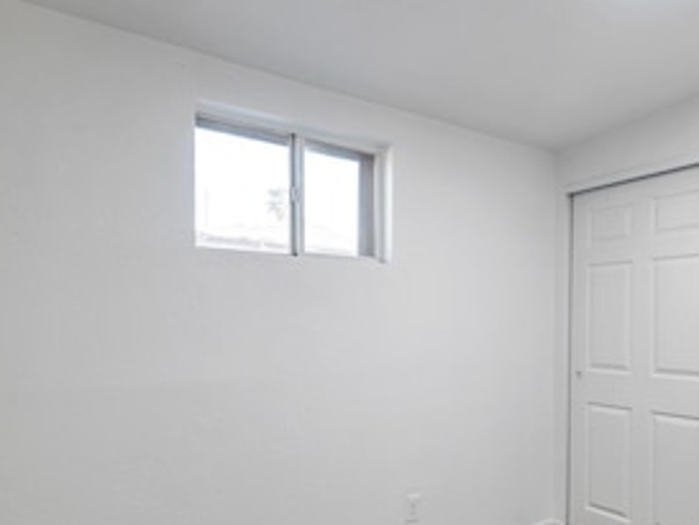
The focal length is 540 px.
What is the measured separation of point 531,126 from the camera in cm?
295

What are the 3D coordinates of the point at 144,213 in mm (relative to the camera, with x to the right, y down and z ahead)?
(-717, -154, 2260)

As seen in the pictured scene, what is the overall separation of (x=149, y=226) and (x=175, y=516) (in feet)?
3.64

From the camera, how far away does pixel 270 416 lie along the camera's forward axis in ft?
7.77

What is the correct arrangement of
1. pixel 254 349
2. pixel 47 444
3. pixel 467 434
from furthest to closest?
pixel 467 434 → pixel 254 349 → pixel 47 444

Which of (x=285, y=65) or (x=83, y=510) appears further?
(x=285, y=65)

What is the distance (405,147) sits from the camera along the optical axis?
281 centimetres

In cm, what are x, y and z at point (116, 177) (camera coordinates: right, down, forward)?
(-80, -28, 223)

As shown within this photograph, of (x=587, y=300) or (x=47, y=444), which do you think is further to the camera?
(x=587, y=300)

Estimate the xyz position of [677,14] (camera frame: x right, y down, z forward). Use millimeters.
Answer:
(1185, -870, 1843)

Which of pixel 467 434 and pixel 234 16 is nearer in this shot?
pixel 234 16

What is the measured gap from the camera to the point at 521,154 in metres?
3.19

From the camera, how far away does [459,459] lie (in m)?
2.78

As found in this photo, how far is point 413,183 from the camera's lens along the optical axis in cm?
280

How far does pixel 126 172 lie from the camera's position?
88.5 inches

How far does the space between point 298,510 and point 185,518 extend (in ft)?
1.52

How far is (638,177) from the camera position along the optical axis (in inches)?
109

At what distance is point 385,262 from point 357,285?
0.64 feet

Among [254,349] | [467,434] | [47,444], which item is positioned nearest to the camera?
[47,444]

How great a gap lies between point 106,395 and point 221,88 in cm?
128

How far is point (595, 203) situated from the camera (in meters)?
3.03

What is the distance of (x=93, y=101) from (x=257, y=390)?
1227 millimetres

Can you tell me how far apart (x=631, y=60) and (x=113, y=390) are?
2407 millimetres
